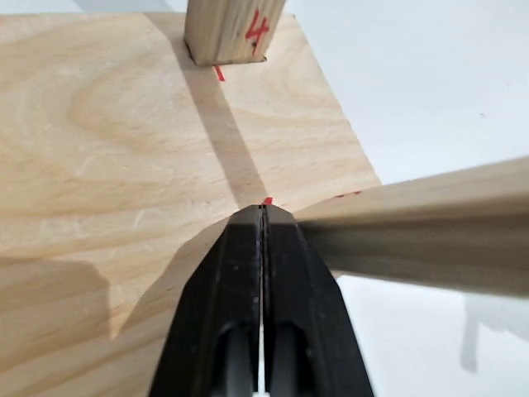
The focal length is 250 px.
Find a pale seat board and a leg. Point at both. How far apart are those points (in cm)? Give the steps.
Pale seat board: pixel (107, 140), depth: about 10.1 cm
Leg: pixel (233, 30), depth: about 12.5 cm
Difference in the image plane: about 7.7 cm
Depth difference = 12.5 - 10.1 = 2.4 cm
Straight-line distance = sqrt(difference in the image plane^2 + depth difference^2) = sqrt(7.7^2 + 2.4^2) = 8.1 cm
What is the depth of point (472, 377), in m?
0.145
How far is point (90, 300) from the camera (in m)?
0.083
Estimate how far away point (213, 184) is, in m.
0.111
